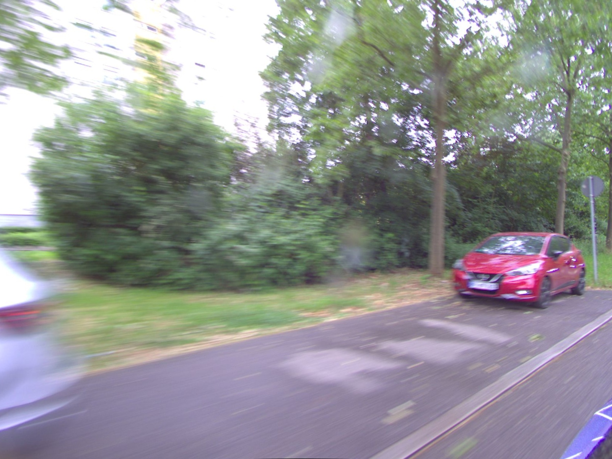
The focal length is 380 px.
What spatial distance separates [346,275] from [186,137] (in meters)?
6.12

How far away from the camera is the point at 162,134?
9.95 m

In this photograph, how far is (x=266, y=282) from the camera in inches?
368

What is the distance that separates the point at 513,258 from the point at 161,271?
7821 mm

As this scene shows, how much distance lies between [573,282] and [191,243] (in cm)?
895

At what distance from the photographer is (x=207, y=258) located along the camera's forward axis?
9.46 metres

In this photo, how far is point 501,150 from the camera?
25.0 meters

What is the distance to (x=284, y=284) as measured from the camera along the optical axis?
32.0 ft

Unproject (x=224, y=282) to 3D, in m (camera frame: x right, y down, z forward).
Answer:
(-2.00, 1.26, 9.32)

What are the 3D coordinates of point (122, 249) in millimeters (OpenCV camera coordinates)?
(-4474, 474, 9248)

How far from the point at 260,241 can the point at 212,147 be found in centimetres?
423

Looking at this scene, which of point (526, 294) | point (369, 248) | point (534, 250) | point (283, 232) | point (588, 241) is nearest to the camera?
point (526, 294)

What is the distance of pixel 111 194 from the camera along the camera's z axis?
979 centimetres

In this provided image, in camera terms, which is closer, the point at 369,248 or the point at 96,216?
the point at 96,216

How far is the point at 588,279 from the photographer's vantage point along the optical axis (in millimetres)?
10689

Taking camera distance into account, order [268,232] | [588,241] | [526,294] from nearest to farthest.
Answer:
[526,294], [268,232], [588,241]

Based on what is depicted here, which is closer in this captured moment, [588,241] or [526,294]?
[526,294]

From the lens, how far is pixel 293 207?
13.4m

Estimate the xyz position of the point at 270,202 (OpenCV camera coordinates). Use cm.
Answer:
(-128, -92, 1355)

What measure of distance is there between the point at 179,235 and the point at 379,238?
7.24 metres

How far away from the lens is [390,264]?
1384 centimetres

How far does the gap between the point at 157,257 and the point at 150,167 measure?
2.28m

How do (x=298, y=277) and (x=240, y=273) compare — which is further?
(x=298, y=277)
